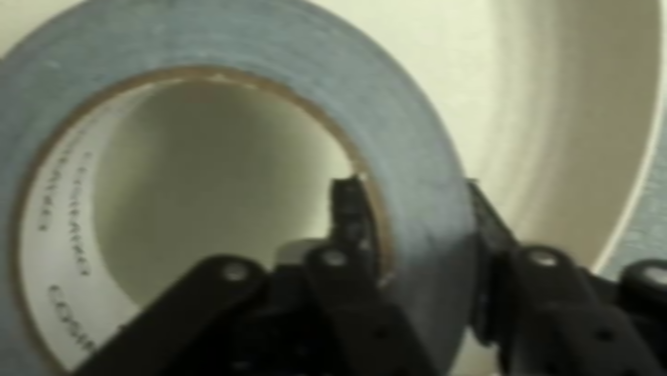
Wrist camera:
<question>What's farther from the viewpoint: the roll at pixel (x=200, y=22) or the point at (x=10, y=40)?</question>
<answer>The farther one is the point at (x=10, y=40).</answer>
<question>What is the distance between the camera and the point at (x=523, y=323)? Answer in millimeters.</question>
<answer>Estimated at 126 millimeters.</answer>
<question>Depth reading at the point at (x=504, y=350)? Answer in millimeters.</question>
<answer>Approximately 141 millimeters.</answer>
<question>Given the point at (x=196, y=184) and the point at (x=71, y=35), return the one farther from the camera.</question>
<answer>The point at (x=196, y=184) sits farther back.</answer>
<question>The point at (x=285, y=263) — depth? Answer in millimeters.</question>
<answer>Roughly 136 millimeters.</answer>
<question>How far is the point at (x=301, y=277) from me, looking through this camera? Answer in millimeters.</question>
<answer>The point at (x=301, y=277) sits about 131 millimeters away.</answer>
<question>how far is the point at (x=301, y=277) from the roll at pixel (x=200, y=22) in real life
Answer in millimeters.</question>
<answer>Best guess: 55 millimeters.</answer>
